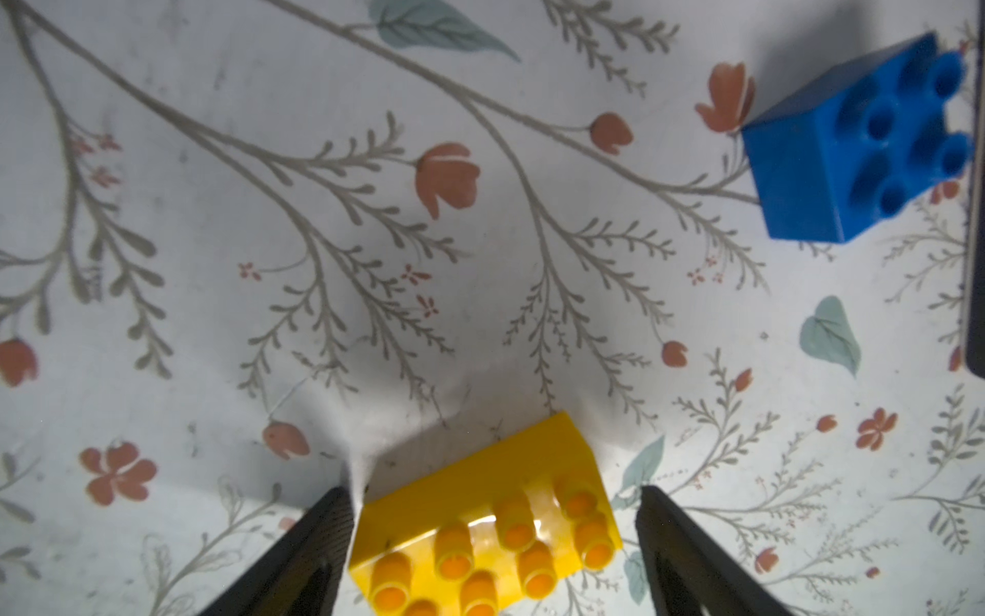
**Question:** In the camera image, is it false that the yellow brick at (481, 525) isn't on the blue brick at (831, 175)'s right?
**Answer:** no

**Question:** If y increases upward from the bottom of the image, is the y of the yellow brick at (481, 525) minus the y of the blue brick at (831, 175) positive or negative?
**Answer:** negative

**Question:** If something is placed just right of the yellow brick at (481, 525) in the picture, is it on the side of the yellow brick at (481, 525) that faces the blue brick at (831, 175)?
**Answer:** yes

